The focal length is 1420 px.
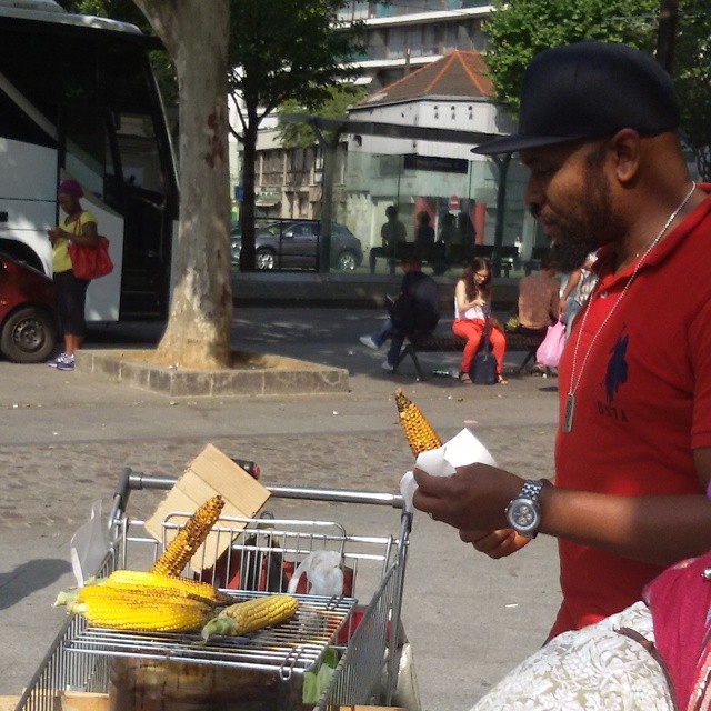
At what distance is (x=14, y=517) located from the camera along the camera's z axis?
8.12 metres

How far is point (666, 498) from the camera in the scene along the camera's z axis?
84.4 inches

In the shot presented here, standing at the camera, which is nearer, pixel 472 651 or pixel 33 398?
pixel 472 651

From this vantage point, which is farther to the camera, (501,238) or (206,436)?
(501,238)

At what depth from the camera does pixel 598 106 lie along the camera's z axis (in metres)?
2.33

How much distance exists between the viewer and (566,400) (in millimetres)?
2566

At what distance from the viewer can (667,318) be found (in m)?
2.28

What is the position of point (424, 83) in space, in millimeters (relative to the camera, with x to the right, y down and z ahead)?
(3308, -12942, 67750)

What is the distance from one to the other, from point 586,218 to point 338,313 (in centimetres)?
2360

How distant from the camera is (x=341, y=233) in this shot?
1204 inches

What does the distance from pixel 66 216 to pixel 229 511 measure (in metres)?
13.8

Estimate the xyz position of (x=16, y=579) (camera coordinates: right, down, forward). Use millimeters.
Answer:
(-1653, 1090, 6926)

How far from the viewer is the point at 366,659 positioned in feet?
11.1

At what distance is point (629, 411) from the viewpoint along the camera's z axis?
2344mm

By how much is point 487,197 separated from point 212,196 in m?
18.0

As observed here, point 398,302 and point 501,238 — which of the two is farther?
point 501,238

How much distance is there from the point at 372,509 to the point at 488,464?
259 inches

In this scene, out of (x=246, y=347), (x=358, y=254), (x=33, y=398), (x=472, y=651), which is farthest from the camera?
(x=358, y=254)

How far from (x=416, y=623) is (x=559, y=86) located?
14.3 ft

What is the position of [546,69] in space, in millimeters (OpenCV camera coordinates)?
(319, -479, 2383)

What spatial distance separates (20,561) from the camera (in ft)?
23.6

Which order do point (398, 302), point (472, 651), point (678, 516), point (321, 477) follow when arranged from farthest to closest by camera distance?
point (398, 302) > point (321, 477) > point (472, 651) > point (678, 516)

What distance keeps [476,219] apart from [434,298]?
15.7m
